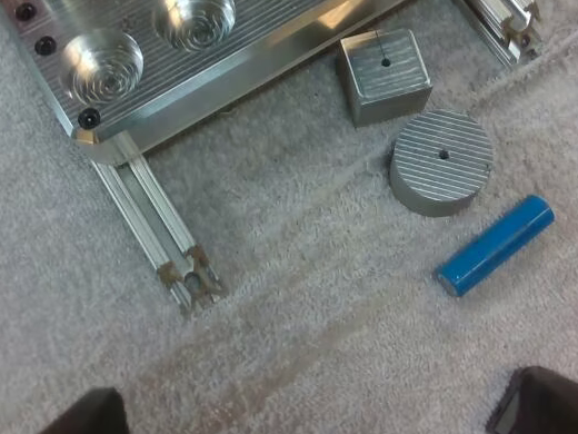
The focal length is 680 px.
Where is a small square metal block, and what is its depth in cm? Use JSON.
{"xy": [387, 84], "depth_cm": 35.3}
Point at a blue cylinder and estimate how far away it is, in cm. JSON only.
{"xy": [478, 259], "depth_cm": 34.0}
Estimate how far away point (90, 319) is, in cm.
35.2
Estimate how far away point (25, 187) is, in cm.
37.4
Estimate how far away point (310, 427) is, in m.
0.333
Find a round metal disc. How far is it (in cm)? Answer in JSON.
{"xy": [441, 167], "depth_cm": 34.1}
